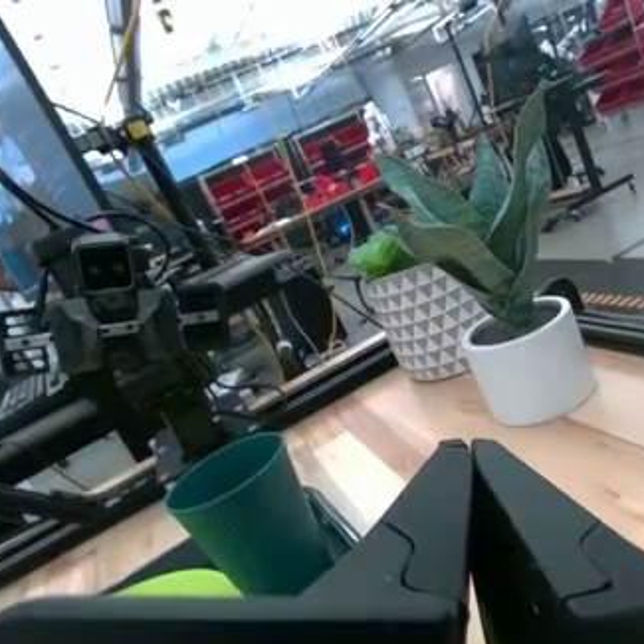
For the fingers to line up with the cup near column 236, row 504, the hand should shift 4 inches to the left.
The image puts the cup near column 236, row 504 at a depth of 14 inches.
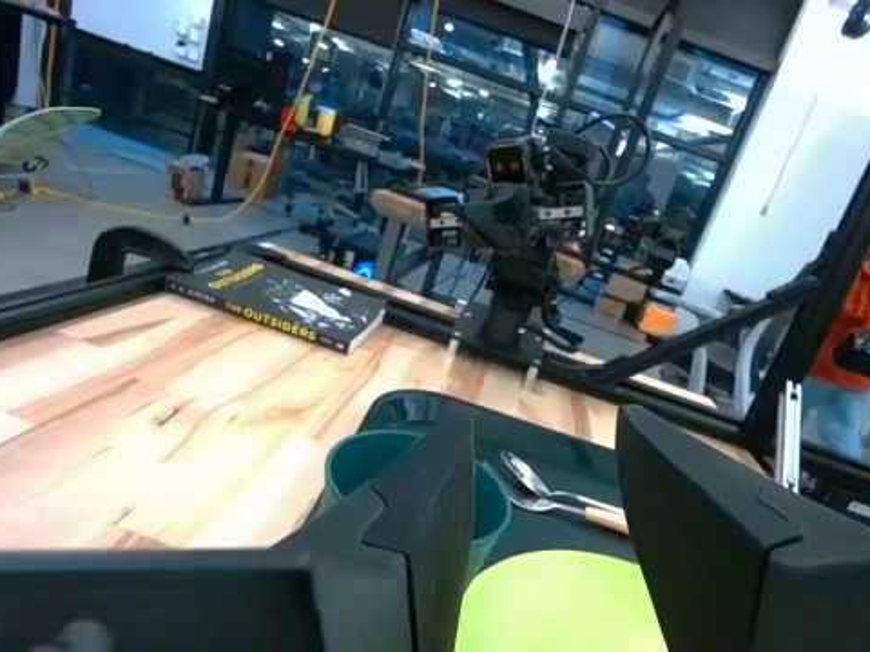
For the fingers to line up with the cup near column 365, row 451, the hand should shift 3 inches to the left.
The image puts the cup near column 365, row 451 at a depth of 11 inches.
